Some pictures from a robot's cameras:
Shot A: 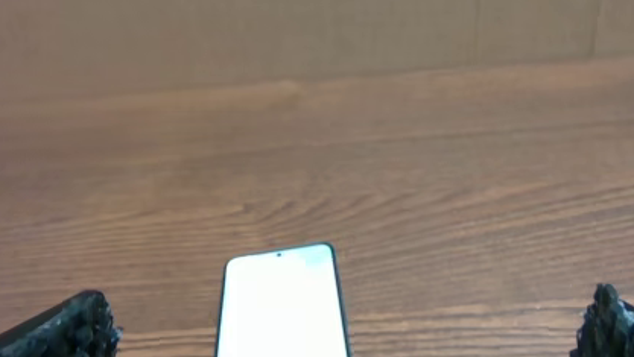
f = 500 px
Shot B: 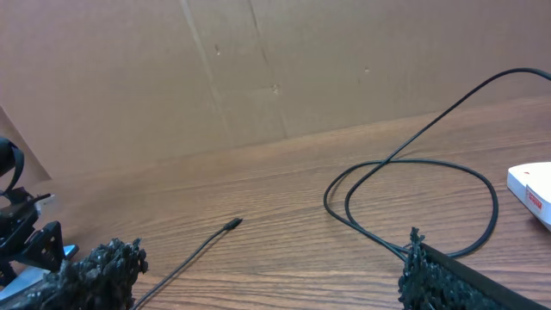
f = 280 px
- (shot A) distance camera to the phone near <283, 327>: 29.6 centimeters
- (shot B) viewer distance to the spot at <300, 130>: 64.6 centimeters
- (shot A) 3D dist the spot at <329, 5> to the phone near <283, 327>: 40.5 centimeters
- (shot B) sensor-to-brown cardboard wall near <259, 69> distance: 60.3 centimeters
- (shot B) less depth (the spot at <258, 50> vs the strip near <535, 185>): the strip near <535, 185>
